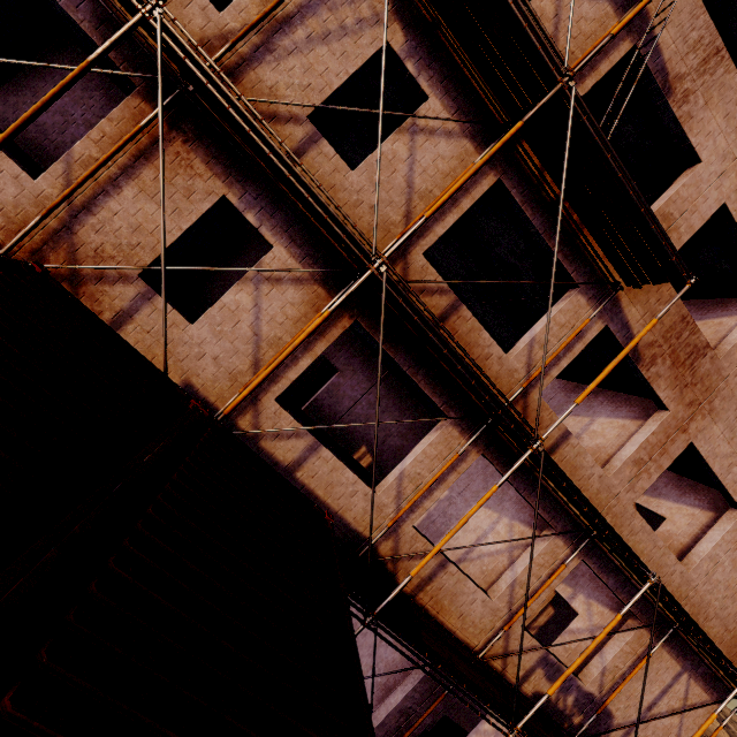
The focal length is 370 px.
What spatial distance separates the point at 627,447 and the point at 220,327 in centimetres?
969

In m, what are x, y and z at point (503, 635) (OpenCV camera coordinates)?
(3.22, 6.35, 8.78)

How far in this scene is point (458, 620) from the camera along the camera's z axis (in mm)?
8469

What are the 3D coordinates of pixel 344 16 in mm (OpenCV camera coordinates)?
(-408, -6075, 6363)

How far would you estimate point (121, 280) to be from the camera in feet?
20.4

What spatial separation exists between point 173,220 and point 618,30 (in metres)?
7.56

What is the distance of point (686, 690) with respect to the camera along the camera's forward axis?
33.8 ft

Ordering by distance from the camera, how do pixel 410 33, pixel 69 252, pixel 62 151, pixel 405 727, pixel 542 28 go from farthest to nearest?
pixel 62 151
pixel 405 727
pixel 410 33
pixel 69 252
pixel 542 28

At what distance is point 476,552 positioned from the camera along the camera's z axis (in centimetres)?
1046

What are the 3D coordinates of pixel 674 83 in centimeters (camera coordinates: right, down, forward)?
(646, -602, 778)

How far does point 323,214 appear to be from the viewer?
505 centimetres

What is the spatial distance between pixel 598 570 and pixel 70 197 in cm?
1338

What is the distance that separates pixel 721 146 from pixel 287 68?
945cm

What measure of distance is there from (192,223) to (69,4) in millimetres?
3484

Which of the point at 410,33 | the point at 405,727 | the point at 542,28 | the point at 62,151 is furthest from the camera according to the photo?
the point at 62,151

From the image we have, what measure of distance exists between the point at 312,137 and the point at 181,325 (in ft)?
13.3

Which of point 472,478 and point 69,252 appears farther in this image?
point 472,478

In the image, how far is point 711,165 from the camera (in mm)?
8219

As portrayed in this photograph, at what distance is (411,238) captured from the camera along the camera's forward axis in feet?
23.3

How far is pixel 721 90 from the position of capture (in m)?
8.02

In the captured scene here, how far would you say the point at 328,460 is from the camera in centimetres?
735

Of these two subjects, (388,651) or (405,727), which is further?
(388,651)

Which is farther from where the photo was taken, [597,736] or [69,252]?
[597,736]
